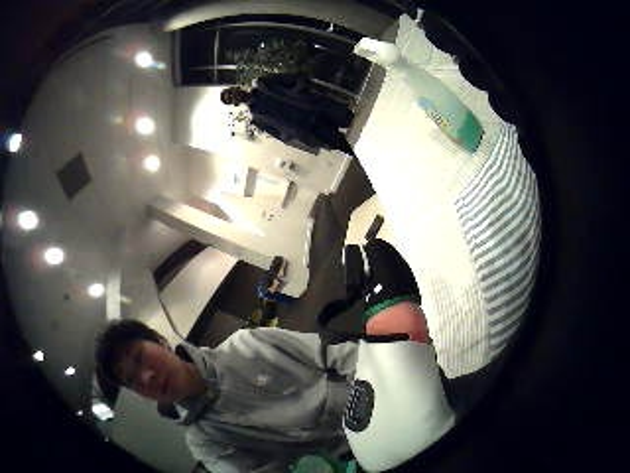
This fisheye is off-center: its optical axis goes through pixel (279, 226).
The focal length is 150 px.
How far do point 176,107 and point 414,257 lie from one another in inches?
175.48

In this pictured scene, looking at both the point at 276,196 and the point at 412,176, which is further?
the point at 276,196

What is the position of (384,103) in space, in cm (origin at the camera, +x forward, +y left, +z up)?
(37.5, -38.0, 44.3)

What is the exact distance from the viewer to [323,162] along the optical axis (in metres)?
2.731

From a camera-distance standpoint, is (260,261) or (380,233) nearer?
(380,233)

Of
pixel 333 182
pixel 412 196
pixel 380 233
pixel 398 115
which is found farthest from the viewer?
pixel 333 182

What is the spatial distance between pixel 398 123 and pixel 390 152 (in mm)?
94

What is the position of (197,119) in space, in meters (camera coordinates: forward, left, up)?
(2.609, 1.770, 2.320)

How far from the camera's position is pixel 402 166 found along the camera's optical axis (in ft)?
0.848

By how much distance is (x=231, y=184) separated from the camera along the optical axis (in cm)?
374.6

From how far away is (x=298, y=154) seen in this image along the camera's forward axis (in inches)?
108.17

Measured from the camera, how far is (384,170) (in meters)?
0.333

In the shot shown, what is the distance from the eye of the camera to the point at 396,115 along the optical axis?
0.975 feet

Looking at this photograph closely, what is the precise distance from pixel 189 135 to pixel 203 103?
2.706ft

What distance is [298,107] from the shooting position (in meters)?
0.916

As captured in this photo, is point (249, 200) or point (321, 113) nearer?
point (321, 113)

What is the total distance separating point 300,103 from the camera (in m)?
0.891

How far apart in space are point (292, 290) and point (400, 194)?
8.852 ft

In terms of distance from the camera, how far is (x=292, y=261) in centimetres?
292.3

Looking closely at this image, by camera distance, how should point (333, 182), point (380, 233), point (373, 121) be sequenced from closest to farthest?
1. point (373, 121)
2. point (380, 233)
3. point (333, 182)

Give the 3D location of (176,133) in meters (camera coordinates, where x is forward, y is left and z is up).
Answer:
(2.885, 2.528, 2.280)

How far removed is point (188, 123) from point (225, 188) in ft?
6.190

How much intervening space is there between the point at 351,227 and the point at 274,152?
234.3 centimetres
